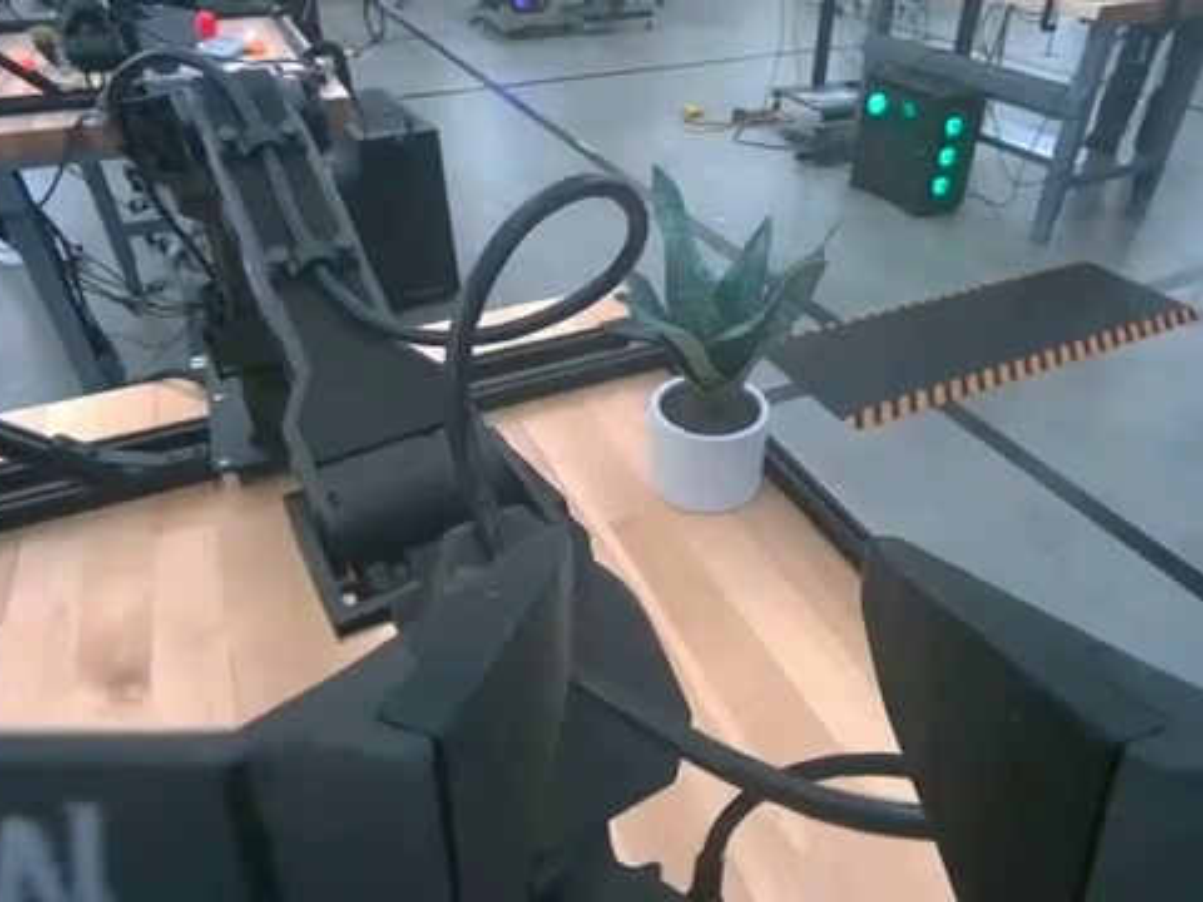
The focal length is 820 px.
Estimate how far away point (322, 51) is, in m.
2.096
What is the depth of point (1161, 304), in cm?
288.9
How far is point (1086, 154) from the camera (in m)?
3.441
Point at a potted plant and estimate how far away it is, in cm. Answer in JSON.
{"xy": [720, 316], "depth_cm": 58.4}
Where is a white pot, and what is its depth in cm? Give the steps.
Location: (708, 464)
Opposite edges: (652, 444), (765, 444)
Size in pixels = 765 - 652 = 113 px
Actual size ≈ 9.0 cm
Depth = focal length · actual size / size in pixels = 820 · 9.0 / 113 = 65.3 cm
